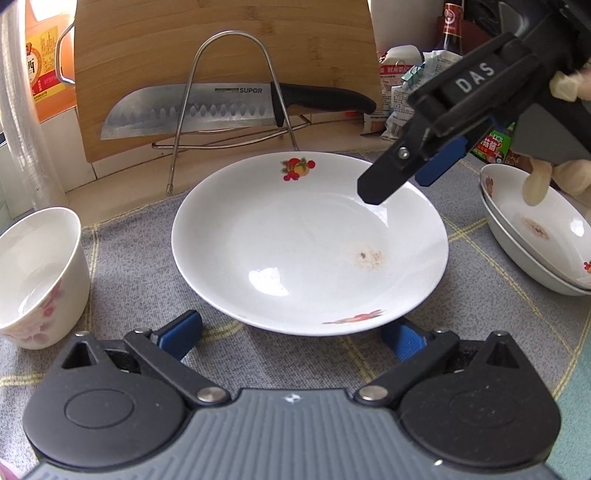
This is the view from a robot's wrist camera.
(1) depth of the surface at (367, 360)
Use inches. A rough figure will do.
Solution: 5 inches
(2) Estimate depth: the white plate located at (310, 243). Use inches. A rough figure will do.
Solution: 8 inches
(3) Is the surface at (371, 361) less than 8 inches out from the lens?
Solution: Yes
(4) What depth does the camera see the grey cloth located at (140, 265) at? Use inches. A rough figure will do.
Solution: 7 inches
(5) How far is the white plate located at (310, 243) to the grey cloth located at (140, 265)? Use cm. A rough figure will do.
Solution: 13 centimetres
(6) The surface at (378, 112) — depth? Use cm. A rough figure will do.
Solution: 36 centimetres
